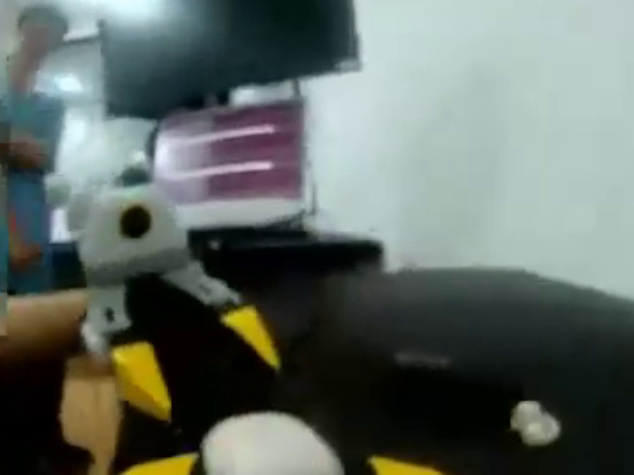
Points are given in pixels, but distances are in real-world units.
**Pixel (368, 43) and pixel (541, 189): distance?**
94 cm.

**depth of pixel (368, 43)**
133 cm.

**Say whether pixel (71, 48) sits closer to the lens than pixel (551, 281) does.**
Nope.

**Tell me how far into the scene pixel (339, 170) sits, measured from the camera.**
171 cm.

**Relative to the camera, is pixel (541, 189) nearer than pixel (87, 129)?**
Yep.

**Work out how far pixel (527, 69) is from the camera's viewpoint.**
69 cm.

**What's the straight distance from pixel (551, 281) over to pixel (87, 129)?**
294 cm.

